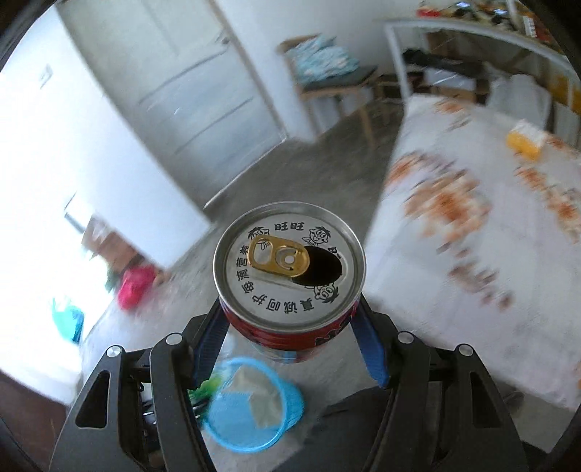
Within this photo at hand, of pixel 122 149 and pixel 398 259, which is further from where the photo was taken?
pixel 122 149

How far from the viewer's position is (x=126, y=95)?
2.486ft

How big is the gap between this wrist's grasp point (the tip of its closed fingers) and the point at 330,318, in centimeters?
5.6

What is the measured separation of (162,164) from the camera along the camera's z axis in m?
1.102

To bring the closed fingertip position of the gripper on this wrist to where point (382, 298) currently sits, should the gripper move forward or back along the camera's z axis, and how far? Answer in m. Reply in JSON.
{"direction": "forward", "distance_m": 0.075}

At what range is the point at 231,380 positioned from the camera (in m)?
0.503

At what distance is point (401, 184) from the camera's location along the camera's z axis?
295mm

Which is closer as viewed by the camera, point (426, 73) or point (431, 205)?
point (431, 205)

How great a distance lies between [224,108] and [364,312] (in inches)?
56.97

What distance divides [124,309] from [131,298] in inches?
7.60

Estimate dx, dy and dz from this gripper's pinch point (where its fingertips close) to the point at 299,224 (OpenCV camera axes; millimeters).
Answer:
(3, -43, -31)

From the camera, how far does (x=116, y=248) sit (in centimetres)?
112.9

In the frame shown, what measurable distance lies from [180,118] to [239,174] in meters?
0.574

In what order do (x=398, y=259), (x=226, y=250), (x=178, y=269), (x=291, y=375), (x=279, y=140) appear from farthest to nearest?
(x=279, y=140)
(x=178, y=269)
(x=291, y=375)
(x=398, y=259)
(x=226, y=250)

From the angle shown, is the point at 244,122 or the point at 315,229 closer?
the point at 315,229

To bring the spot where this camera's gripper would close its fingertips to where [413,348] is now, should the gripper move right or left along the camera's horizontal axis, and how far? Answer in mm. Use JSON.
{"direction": "right", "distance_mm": 44}

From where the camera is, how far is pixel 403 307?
0.189m

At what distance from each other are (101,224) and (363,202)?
4.836 ft

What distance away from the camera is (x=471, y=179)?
237mm

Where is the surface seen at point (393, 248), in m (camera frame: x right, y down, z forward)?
(0.117, 0.010, 0.232)

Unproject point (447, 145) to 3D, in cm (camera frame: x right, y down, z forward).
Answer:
(27.6, -16.5, 29.3)

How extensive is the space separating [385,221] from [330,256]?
20.7cm

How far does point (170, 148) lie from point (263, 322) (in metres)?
1.343

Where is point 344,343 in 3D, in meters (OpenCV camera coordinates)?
(0.165, 0.314, 0.611)

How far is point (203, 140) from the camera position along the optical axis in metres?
1.196

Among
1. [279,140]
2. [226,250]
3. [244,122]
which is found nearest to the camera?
[226,250]

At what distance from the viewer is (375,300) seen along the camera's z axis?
0.205 meters
